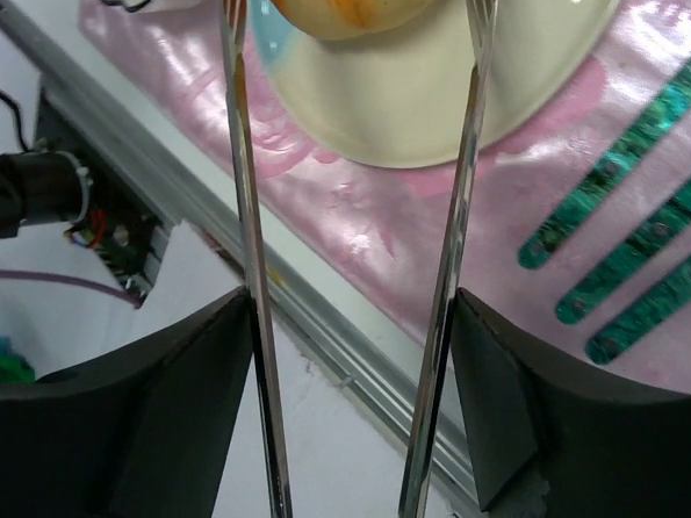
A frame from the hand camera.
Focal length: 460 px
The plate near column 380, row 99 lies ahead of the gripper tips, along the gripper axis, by 129 millimetres.
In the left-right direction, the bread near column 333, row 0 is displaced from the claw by 11 millimetres left.
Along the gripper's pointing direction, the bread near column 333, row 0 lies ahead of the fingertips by 124 millimetres.
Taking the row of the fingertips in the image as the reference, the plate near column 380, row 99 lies above it.
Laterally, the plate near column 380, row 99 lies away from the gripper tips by 10 millimetres right.
